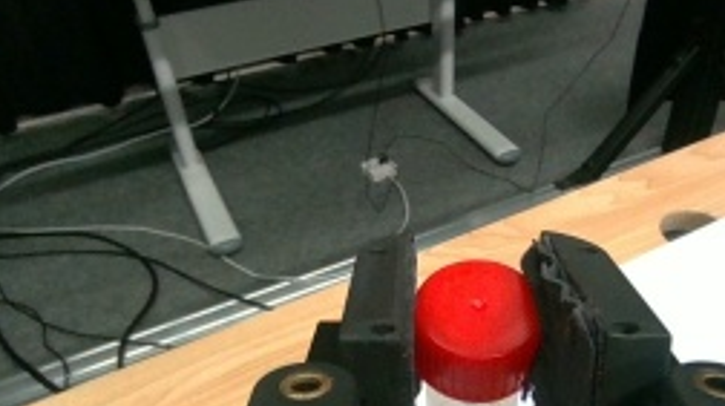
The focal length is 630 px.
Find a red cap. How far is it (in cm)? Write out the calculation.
Location: (479, 323)
Endpoints: (477, 260), (477, 401)
Span in the image = 401 − 260 = 141 px
True span ≈ 2.1 cm
Depth = focal length × true span / span in the image = 630 × 2.1 / 141 = 9.4 cm
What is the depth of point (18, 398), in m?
1.106
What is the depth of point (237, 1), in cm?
147.2
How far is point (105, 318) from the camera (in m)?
1.259
